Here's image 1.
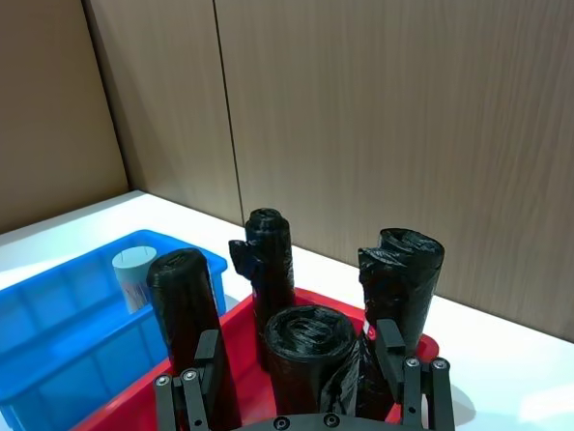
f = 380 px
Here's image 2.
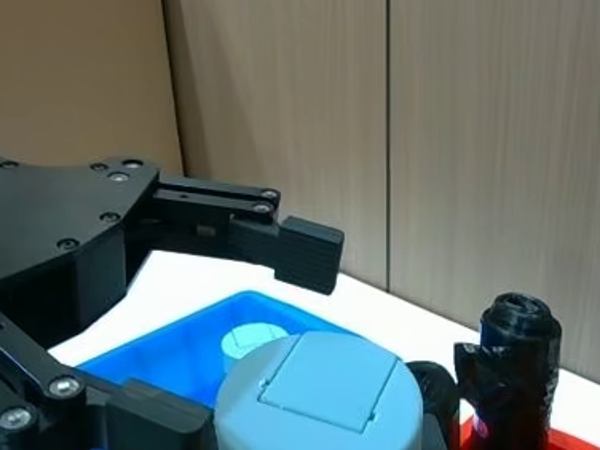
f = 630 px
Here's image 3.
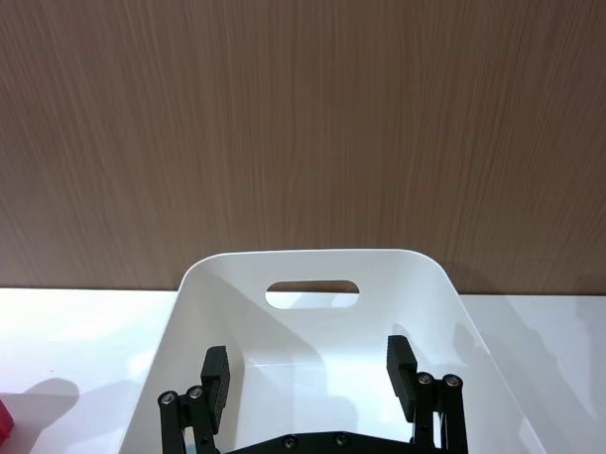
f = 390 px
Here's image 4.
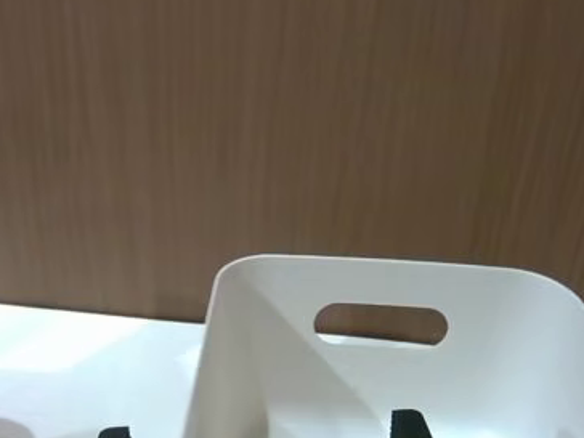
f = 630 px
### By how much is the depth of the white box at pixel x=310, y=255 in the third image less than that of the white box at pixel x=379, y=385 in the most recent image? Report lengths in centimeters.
8.3 cm

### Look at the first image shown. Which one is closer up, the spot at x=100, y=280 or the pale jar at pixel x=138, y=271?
the pale jar at pixel x=138, y=271

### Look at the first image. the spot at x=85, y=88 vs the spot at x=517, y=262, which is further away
the spot at x=85, y=88

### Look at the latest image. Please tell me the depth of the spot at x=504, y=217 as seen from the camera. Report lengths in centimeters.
~42.8 cm

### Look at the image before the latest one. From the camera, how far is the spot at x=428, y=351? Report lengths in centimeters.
~29.9 cm

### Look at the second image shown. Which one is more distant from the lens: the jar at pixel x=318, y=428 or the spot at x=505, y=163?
the spot at x=505, y=163

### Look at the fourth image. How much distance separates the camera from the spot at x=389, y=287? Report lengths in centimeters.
~36.3 cm

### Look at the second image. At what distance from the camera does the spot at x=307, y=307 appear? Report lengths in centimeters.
~66.3 cm

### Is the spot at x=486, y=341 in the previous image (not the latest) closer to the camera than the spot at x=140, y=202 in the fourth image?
yes

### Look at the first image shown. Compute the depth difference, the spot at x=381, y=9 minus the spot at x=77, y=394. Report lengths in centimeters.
~6.8 cm

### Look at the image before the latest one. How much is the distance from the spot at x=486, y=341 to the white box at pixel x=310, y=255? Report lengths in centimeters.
~20.0 cm

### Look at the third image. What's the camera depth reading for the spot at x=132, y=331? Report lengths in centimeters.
~39.7 cm

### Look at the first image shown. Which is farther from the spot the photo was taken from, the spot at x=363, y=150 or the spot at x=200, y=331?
the spot at x=363, y=150

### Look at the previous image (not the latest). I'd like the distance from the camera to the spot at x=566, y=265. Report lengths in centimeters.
~40.2 cm

